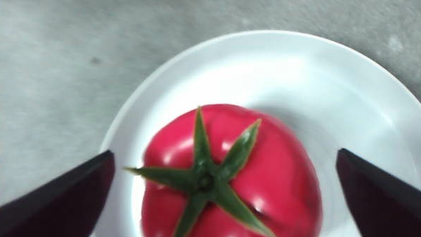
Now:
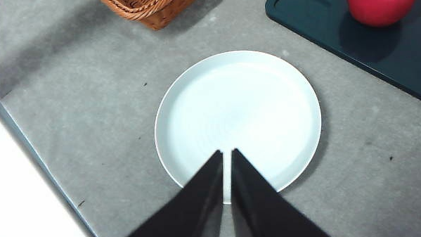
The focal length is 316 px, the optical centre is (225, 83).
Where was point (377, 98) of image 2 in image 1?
out of view
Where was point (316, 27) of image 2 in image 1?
out of view
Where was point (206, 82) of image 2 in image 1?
[213, 85]
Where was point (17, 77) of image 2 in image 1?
out of view
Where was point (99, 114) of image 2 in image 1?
[10, 110]
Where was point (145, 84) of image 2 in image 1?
[97, 60]
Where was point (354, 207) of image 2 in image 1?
out of view
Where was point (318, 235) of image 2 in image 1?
on the gripper
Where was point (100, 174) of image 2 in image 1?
hidden
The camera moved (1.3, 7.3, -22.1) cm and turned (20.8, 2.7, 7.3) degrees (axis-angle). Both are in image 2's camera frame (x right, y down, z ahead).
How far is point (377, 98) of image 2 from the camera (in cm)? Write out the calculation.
In image 1: out of view, so can't triangulate
Depth by eye ≈ 35.4 cm
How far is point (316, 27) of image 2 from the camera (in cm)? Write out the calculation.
In image 1: out of view, so can't triangulate
Depth by eye ≈ 41.5 cm
